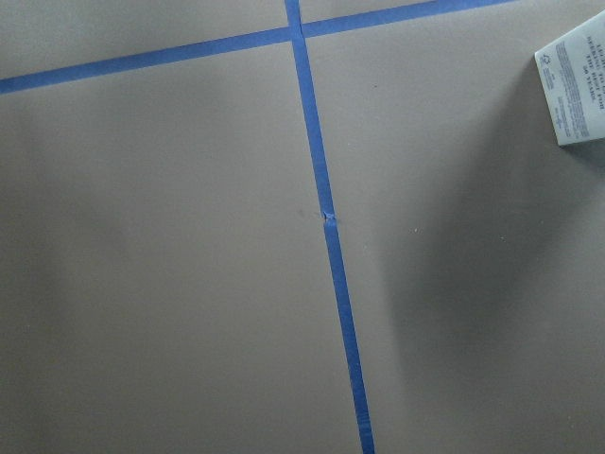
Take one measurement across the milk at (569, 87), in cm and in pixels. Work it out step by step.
Real span ≈ 7.6 cm
Edges: (569, 31), (569, 144)
Span in pixels = 144 - 31 = 113 px
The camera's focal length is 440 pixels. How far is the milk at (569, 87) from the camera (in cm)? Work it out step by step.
Depth = focal length · real span / span in pixels = 440 · 7.6 / 113 = 29.6 cm
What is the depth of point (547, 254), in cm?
33.2
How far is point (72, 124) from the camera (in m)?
0.319
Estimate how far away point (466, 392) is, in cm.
34.2
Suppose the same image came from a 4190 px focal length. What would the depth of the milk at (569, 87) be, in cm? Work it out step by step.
Depth = focal length · real span / span in pixels = 4190 · 7.6 / 113 = 281.8 cm
